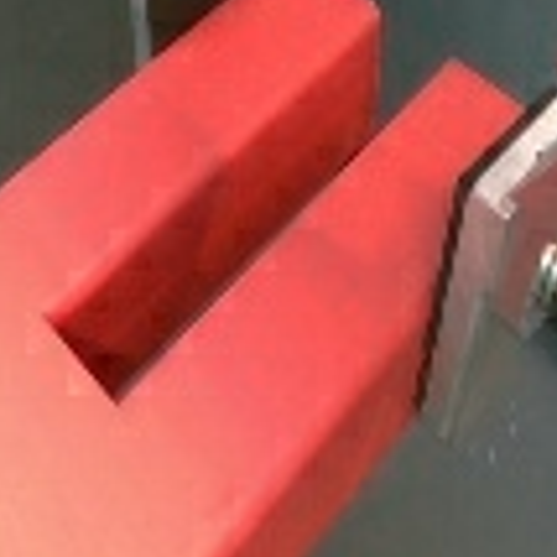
As for point (13, 127) and point (320, 221), the farther away is point (13, 127).
The depth of point (366, 320) is 122 mm.
In this image, the depth of point (549, 33) is roughly 324 mm.
The distance separating point (429, 163) and point (13, 127) is roughly 193 mm.
Looking through the camera, point (413, 393) is about 133 mm away.
